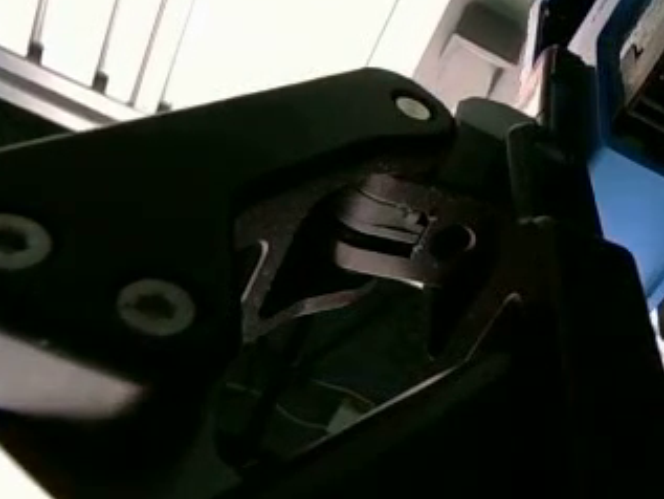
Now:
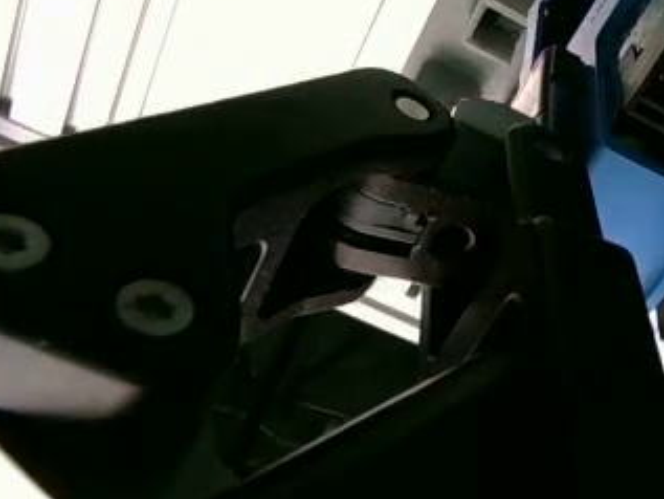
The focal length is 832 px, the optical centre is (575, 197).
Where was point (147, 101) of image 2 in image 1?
[182, 45]
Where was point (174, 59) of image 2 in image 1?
out of view
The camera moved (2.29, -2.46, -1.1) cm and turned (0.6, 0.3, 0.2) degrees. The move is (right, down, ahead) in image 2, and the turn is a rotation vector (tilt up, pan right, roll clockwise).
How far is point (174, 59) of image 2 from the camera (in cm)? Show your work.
In image 1: out of view, so can't triangulate
Estimated depth: about 49.0 cm
